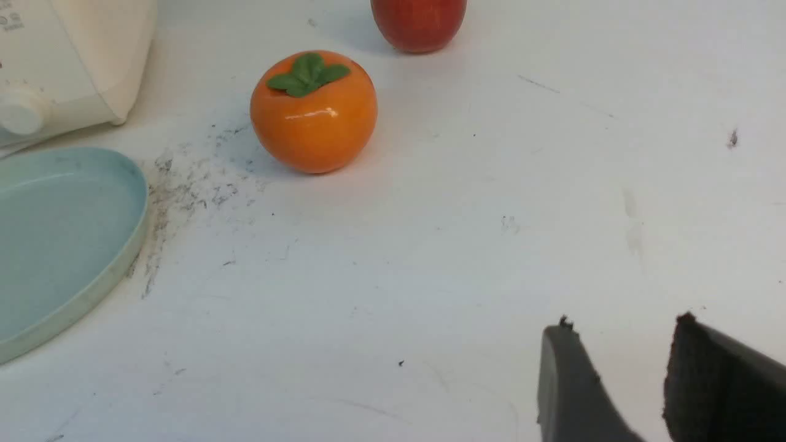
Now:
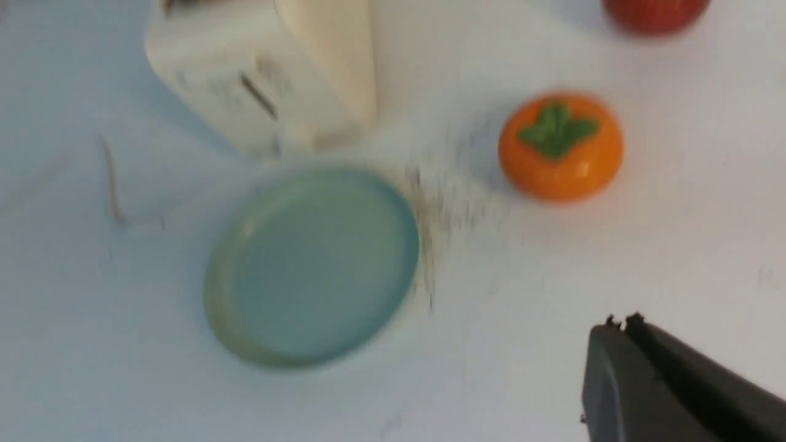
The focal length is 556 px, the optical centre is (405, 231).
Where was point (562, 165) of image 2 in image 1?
[310, 105]
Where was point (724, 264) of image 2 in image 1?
[476, 208]
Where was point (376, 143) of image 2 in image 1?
[128, 141]
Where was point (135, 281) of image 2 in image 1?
out of view
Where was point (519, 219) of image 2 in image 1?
[274, 191]
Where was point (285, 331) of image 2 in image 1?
out of view
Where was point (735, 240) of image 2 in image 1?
[487, 190]
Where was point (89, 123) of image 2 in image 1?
out of view
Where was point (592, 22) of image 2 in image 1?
[367, 51]
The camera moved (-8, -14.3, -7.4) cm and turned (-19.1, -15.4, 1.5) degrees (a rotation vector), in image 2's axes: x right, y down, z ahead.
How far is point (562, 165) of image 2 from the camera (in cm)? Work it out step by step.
In image 1: (310, 105)
Lens distortion: small
Corrected for the turn = (310, 105) rotated by (19.1, 15.4, -1.5) degrees = (453, -112)
Shift in y = -112 - 165 = -277 px
Pixels from centre = -112 - 231 = -343 px
Depth = (focal length × move down - pixels from centre × move ahead) / shift = (556 × (-14.3) - (-343) × (-7.4)) / (-277) = (-7950.8 - 2538.2) / (-277) = -10489 / (-277) = 37.9 cm
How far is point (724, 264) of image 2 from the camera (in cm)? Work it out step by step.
In image 1: (476, 208)
Lens distortion: small
Corrected for the turn = (476, 208) rotated by (19.1, 15.4, -1.5) degrees = (648, -3)
Shift in y = -3 - 264 = -267 px
Pixels from centre = -3 - 231 = -234 px
Depth = (focal length × move down - pixels from centre × move ahead) / shift = (556 × (-14.3) - (-234) × (-7.4)) / (-267) = (-7950.8 - 1731.6) / (-267) = -9682.4 / (-267) = 36.3 cm
